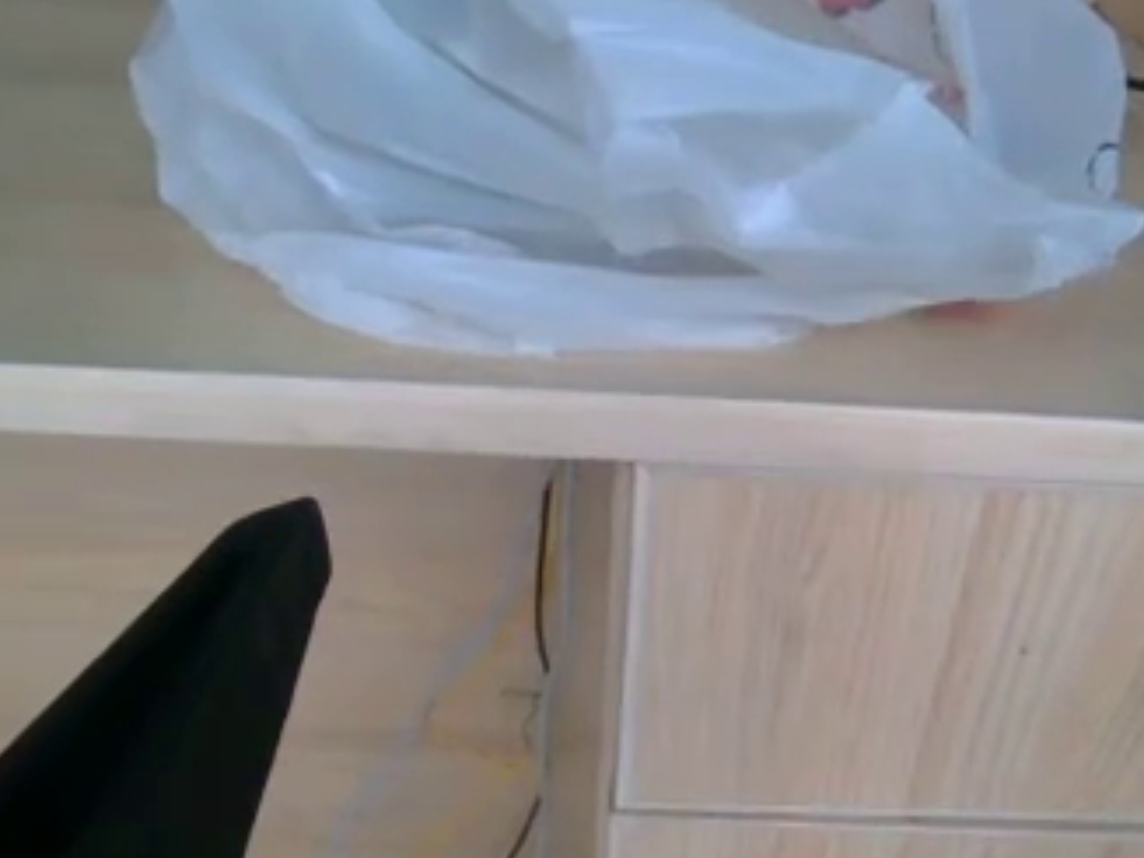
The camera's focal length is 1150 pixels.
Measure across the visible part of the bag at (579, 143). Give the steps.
Real span ≈ 27.1 cm
Edge pixels: (152, 143), (1121, 143)
Span in pixels = 1121 - 152 = 969 px
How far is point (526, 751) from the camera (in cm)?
100.4
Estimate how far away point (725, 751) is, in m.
0.350
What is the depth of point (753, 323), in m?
0.288
